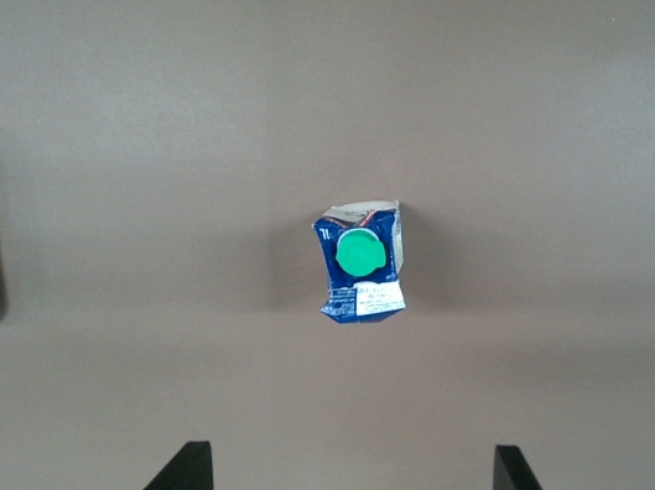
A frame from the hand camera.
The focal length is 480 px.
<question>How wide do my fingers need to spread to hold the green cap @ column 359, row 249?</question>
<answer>32 mm.</answer>
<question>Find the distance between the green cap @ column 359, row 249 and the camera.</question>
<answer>332 mm.</answer>
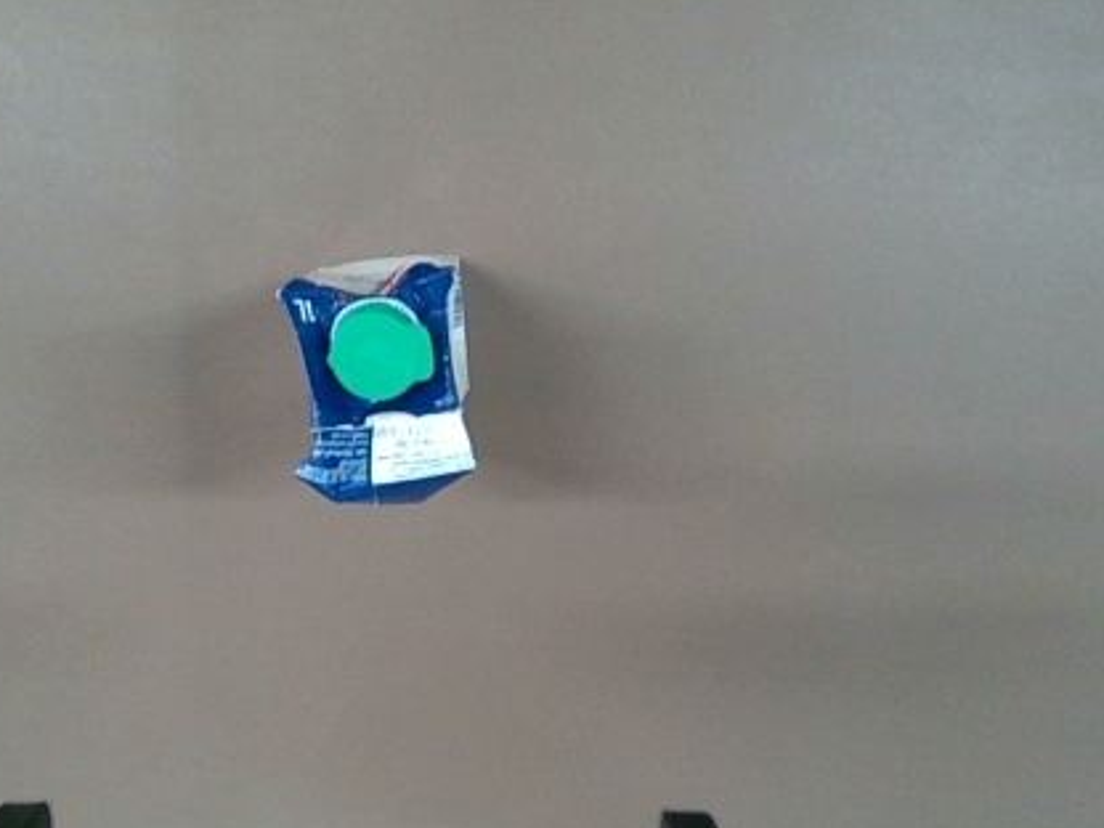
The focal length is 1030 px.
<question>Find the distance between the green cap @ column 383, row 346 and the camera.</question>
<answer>335 mm.</answer>
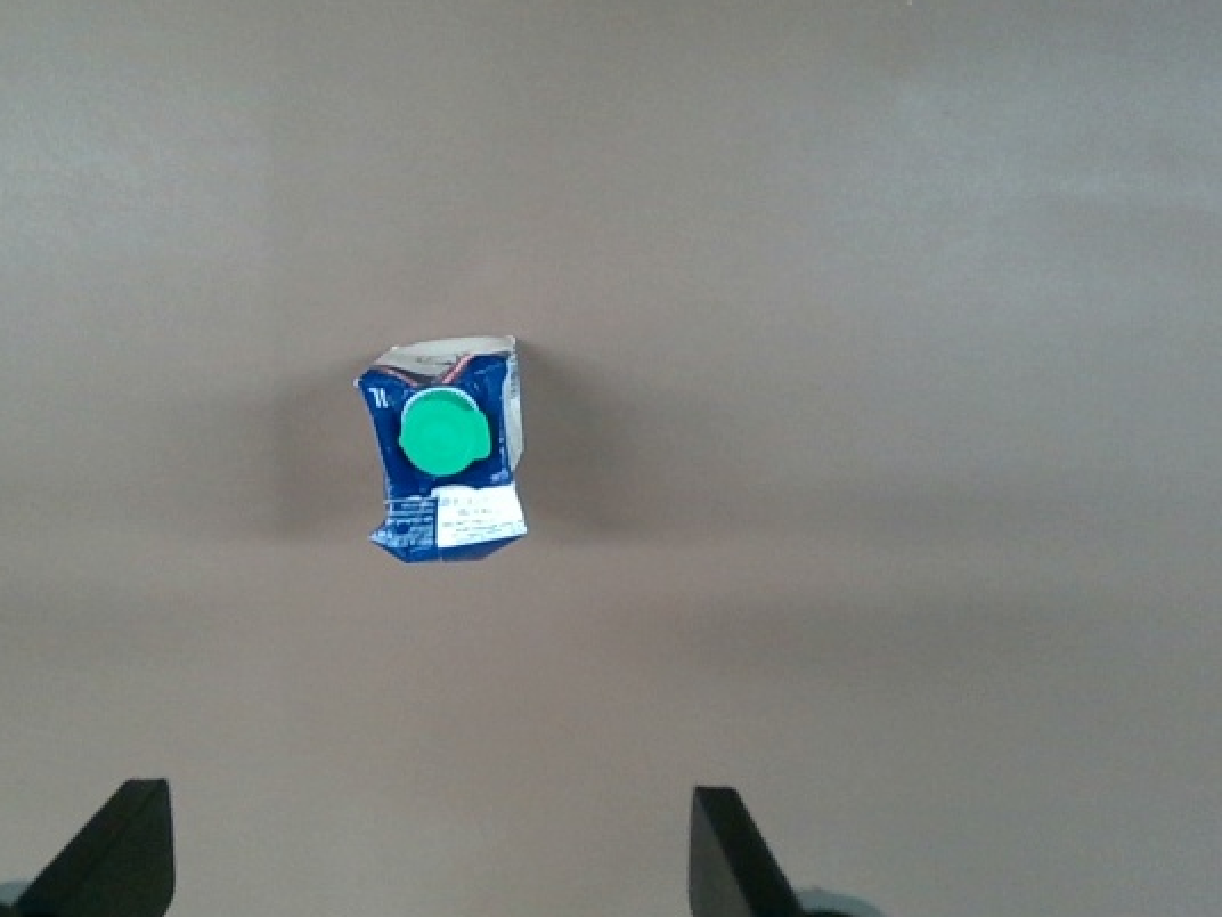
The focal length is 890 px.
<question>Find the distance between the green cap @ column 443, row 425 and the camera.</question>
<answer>332 mm.</answer>
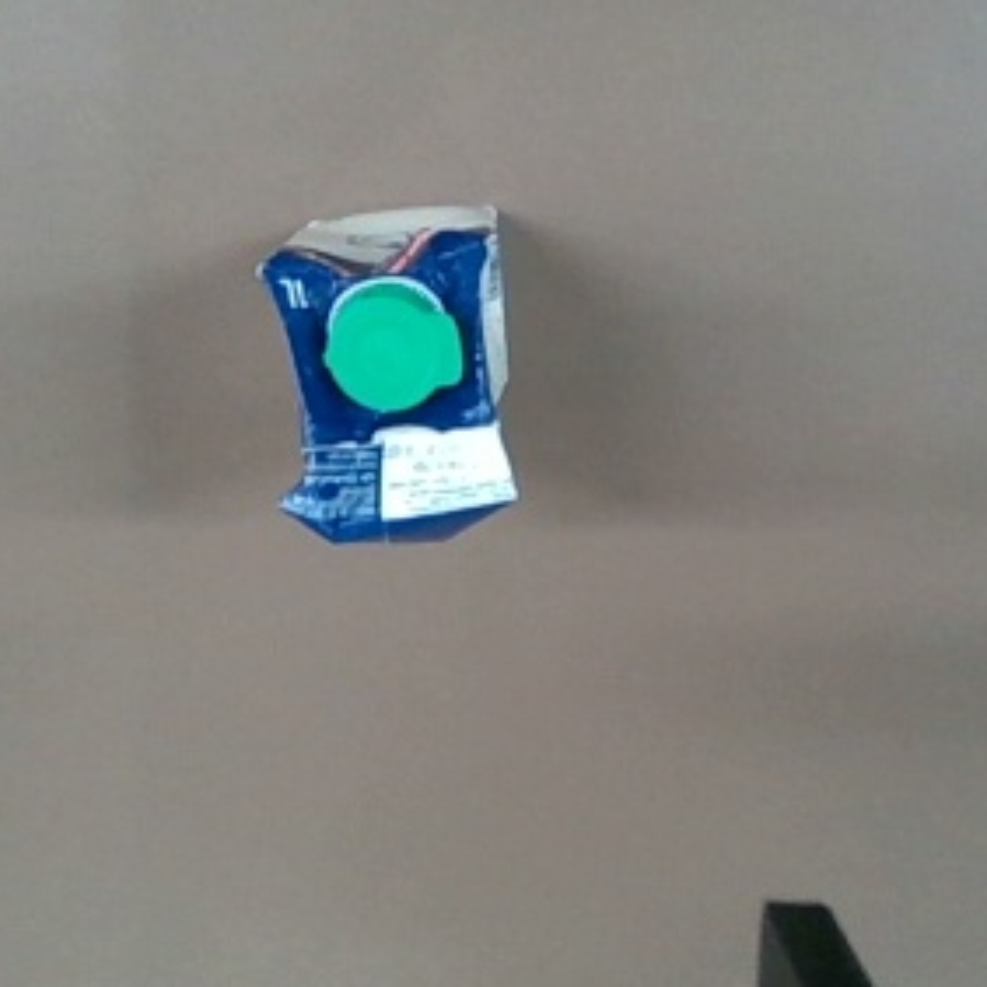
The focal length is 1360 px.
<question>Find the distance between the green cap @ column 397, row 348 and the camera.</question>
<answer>339 mm.</answer>
